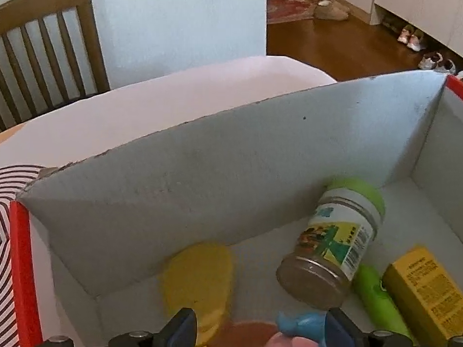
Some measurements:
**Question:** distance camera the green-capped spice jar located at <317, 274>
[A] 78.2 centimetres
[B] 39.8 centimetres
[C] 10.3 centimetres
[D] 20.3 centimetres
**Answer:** D

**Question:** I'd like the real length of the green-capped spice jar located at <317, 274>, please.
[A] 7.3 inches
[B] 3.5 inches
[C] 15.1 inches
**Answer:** B

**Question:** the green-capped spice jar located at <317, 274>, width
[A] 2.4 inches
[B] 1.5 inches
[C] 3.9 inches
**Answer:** B

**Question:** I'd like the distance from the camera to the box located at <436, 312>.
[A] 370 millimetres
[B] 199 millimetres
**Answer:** B

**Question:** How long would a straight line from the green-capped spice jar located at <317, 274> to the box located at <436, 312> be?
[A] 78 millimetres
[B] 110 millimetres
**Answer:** A

